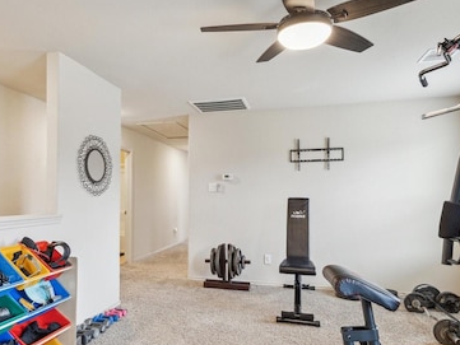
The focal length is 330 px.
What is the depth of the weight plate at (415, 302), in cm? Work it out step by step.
Opposite edges: (403, 302), (427, 302)
Real span ~ 25.4 cm
Span in the image = 427 - 403 = 24 px
Distance from the camera = focal length * real span / span in the image = 330 * 25.4 / 24 = 349.2 cm
